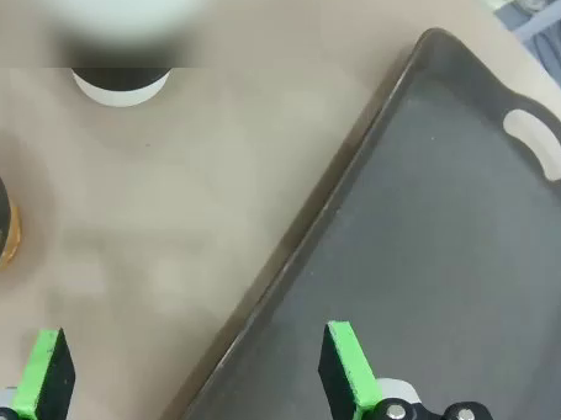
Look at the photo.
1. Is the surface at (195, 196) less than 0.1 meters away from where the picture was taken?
No.
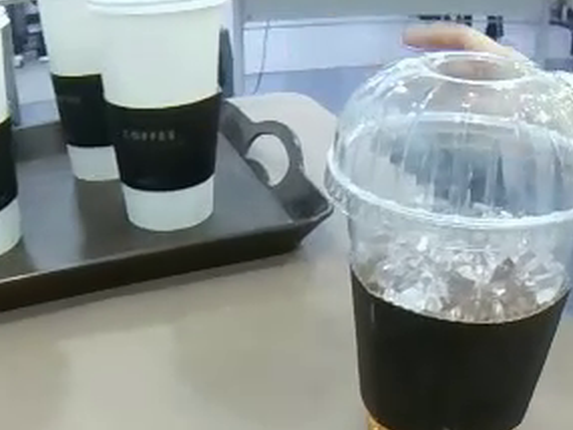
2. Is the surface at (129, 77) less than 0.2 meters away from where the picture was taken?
No.
